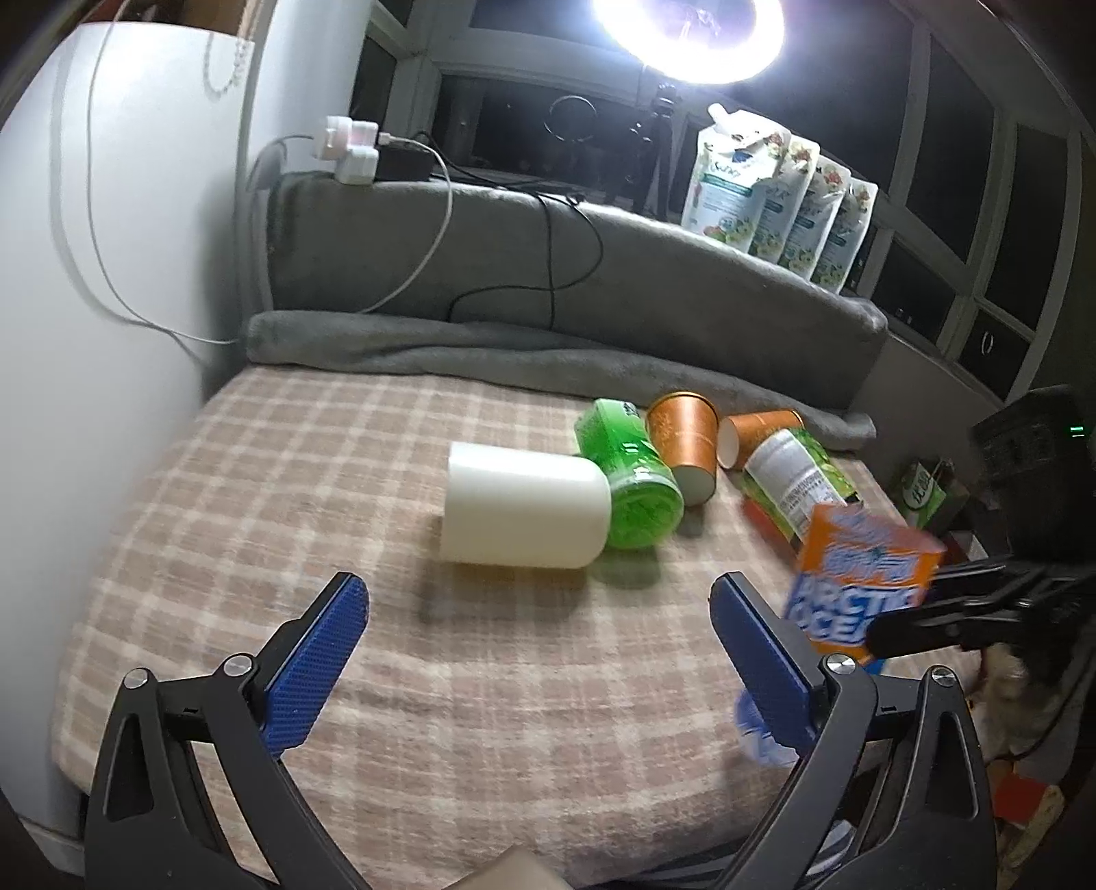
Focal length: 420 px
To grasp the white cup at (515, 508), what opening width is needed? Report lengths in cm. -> 6.7 centimeters
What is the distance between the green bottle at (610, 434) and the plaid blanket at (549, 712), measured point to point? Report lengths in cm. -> 19.9 centimeters
